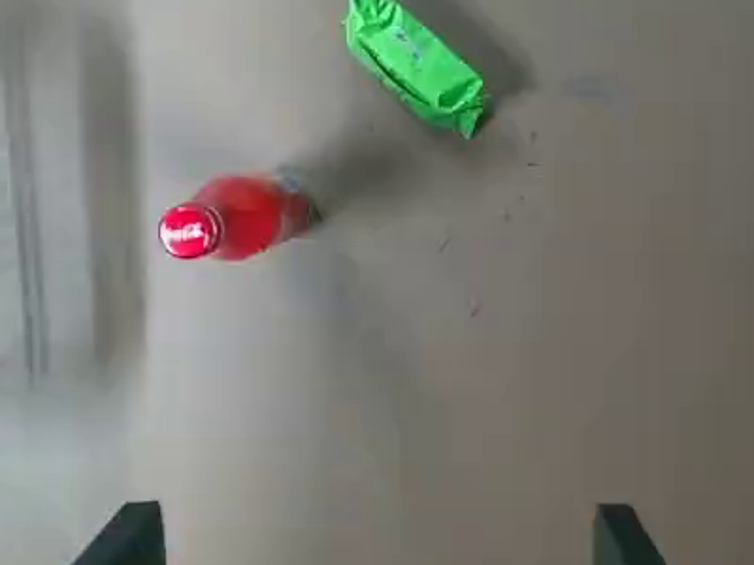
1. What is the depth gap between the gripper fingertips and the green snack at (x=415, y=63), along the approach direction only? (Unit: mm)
340 millimeters
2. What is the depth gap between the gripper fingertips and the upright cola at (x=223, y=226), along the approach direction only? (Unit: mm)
235 millimeters
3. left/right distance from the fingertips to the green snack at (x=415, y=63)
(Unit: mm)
Right by 1 millimeter
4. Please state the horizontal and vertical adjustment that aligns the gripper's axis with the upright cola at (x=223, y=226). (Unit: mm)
Left by 99 millimeters and up by 43 millimeters
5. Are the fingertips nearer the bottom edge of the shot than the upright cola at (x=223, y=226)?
Yes
